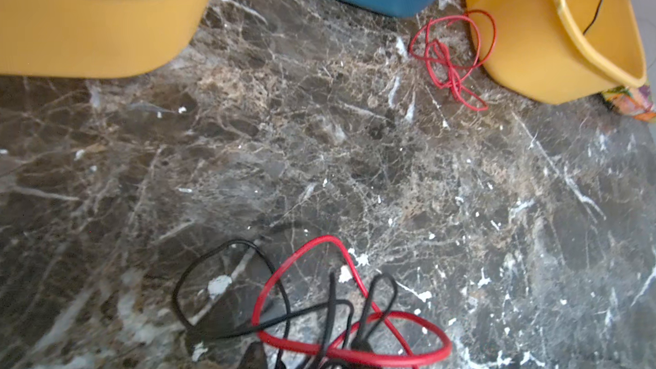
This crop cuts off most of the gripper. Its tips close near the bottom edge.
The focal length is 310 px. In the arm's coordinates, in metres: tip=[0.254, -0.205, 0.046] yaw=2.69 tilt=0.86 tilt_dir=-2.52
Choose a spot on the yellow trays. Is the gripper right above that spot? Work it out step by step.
Yellow trays: at (37, 18)
Where the gripper would land: (304, 362)
Gap right in the image ≈ -0.077 m
Gap up in the image ≈ 0.081 m
Image right, in the arm's axes = (cos(yaw), sin(yaw)) = (cos(2.69), sin(2.69)) = (-0.900, 0.436)
Image up, in the arm's axes = (-sin(yaw), cos(yaw)) = (-0.436, -0.900)
Move = gap right * image right + gap up * image up = -0.077 * (-0.900, 0.436) + 0.081 * (-0.436, -0.900) = (0.034, -0.106) m
New position = tip + move = (0.254, -0.205) + (0.034, -0.106) = (0.288, -0.311) m
Length of the move = sqrt(0.034^2 + (-0.106)^2) = 0.111 m
Lined up (within 0.02 m)? 0.111 >= 0.02, so no
